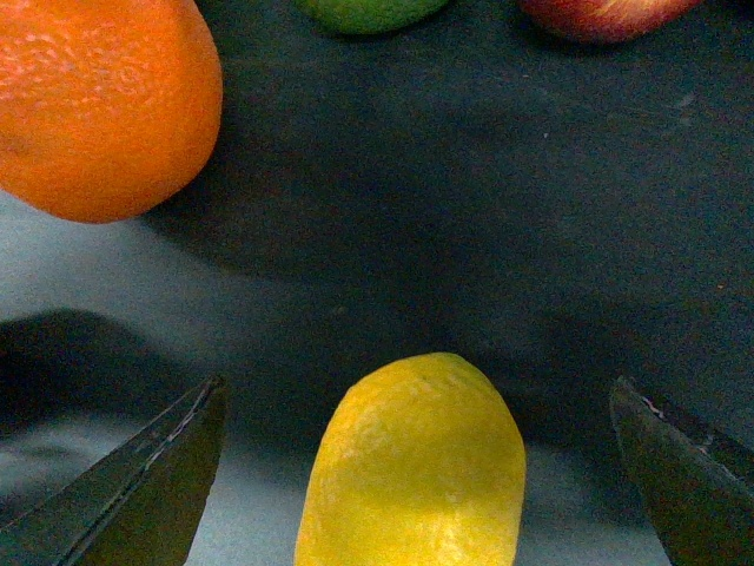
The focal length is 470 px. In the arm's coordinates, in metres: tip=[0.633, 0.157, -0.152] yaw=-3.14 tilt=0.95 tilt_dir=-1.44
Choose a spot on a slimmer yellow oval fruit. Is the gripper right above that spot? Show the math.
Slimmer yellow oval fruit: pixel (417, 478)
Spot straight below the gripper: (413, 393)
Offset right in the picture ~ 0.001 m
Offset up in the picture ~ -0.017 m
Picture right, in the arm's axes = (cos(yaw), sin(yaw)) = (cos(-3.14), sin(-3.14)) = (-1.000, -0.002)
Picture up, in the arm's axes = (-sin(yaw), cos(yaw)) = (0.002, -1.000)
Move = offset right * picture right + offset up * picture up = 0.001 * (-1.000, -0.002) + (-0.017) * (0.002, -1.000) = (-0.001, 0.017) m
Goal = tip + move = (0.633, 0.157) + (-0.001, 0.017) = (0.632, 0.174) m
Distance to move = sqrt((-0.001)**2 + 0.017**2) = 0.017 m
Lined up (within 0.02 m)? 0.017 < 0.02, so yes
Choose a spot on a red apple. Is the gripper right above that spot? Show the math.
Red apple: pixel (577, 20)
Spot straight below the gripper: (413, 393)
Offset right in the picture ~ 0.052 m
Offset up in the picture ~ 0.113 m
Picture right, in the arm's axes = (cos(yaw), sin(yaw)) = (cos(-3.14), sin(-3.14)) = (-1.000, -0.002)
Picture up, in the arm's axes = (-sin(yaw), cos(yaw)) = (0.002, -1.000)
Move = offset right * picture right + offset up * picture up = 0.052 * (-1.000, -0.002) + 0.113 * (0.002, -1.000) = (-0.052, -0.113) m
Goal = tip + move = (0.633, 0.157) + (-0.052, -0.113) = (0.581, 0.044) m
Distance to move = sqrt((-0.052)**2 + (-0.113)**2) = 0.124 m
Lined up (within 0.02 m)? 0.124 >= 0.02, so no
